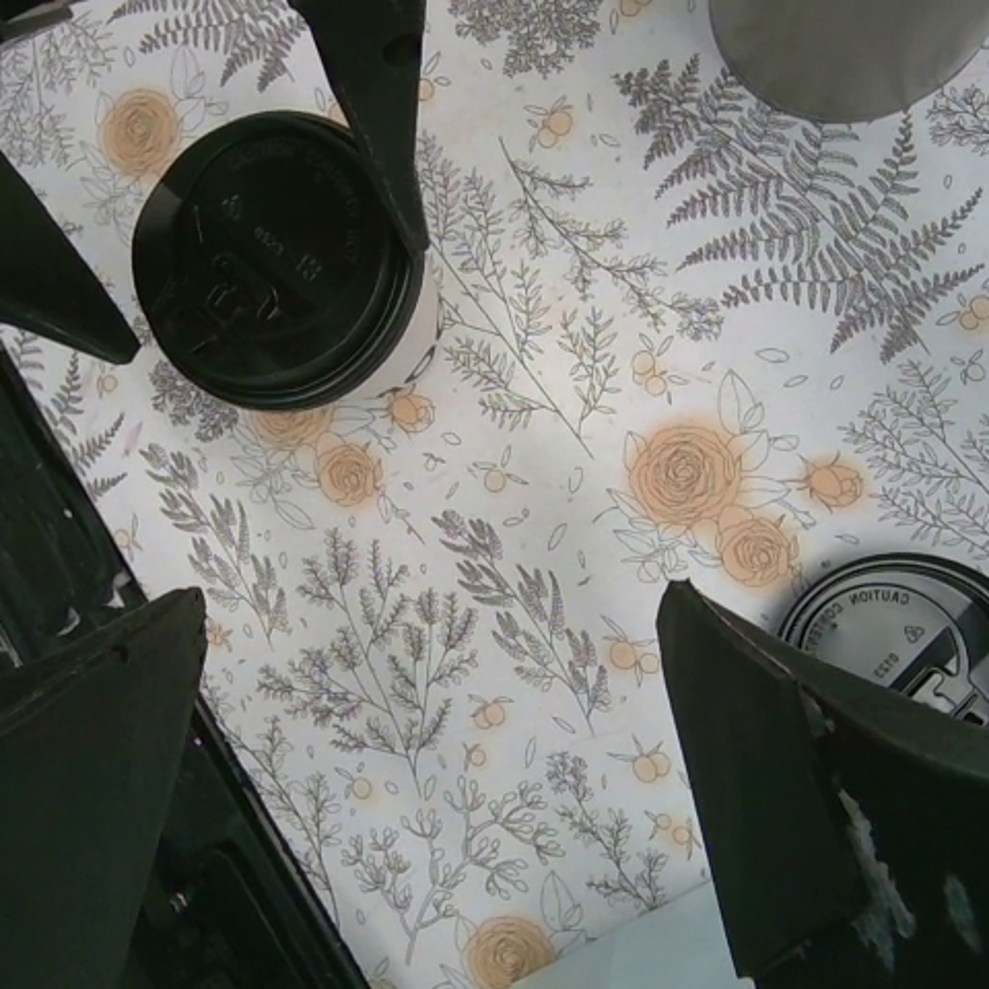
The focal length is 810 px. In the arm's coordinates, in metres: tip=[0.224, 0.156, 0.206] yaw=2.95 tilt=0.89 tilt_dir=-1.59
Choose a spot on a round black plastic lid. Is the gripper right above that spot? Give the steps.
Round black plastic lid: at (922, 627)
Spot straight below the gripper: (532, 551)
Gap right in the image ≈ 0.149 m
Gap up in the image ≈ -0.026 m
Image right, in the arm's axes = (cos(yaw), sin(yaw)) = (cos(2.95), sin(2.95)) = (-0.982, 0.190)
Image up, in the arm's axes = (-sin(yaw), cos(yaw)) = (-0.190, -0.982)
Move = gap right * image right + gap up * image up = 0.149 * (-0.982, 0.190) + (-0.026) * (-0.190, -0.982) = (-0.141, 0.054) m
Target = tip + move = (0.224, 0.156) + (-0.141, 0.054) = (0.083, 0.210) m
Distance to move = sqrt((-0.141)^2 + 0.054^2) = 0.151 m
Lined up (within 0.02 m)? 0.151 >= 0.02, so no
